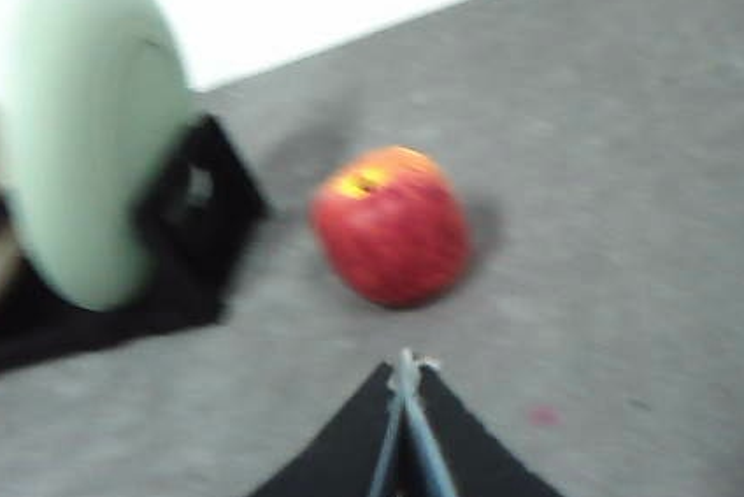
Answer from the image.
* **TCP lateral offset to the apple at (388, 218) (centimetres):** 1 left
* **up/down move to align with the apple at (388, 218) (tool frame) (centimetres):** 6 down
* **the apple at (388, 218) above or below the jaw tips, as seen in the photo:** above
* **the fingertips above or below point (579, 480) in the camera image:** above
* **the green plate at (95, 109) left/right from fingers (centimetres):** 15 left
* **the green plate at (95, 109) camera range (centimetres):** 39
